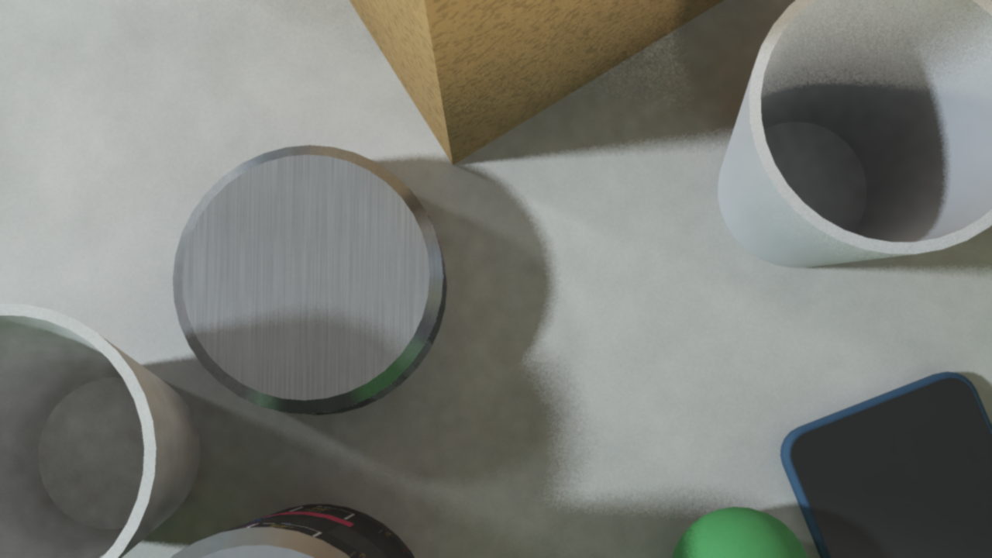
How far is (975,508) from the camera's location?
40.4 cm

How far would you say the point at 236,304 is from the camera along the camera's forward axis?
0.386 meters

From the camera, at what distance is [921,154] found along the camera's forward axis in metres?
0.380

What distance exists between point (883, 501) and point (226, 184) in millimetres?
234

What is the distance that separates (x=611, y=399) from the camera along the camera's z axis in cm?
41.7

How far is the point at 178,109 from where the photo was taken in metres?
0.430

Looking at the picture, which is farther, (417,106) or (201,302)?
(417,106)

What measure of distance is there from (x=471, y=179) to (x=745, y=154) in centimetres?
11.9

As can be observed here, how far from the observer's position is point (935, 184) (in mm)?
367

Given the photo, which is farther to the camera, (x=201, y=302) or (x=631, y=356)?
(x=631, y=356)

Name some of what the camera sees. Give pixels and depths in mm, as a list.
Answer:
- cup (863, 132): 410 mm

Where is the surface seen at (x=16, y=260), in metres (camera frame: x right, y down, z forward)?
(-0.163, -0.006, 0.423)

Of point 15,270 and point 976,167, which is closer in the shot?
point 976,167

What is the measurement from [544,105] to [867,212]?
0.374ft

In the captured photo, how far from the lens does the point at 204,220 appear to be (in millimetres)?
389

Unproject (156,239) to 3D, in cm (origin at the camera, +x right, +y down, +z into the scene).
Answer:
(-11.6, -1.4, 42.4)

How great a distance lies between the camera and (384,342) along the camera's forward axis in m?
0.384

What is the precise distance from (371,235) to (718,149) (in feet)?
0.411
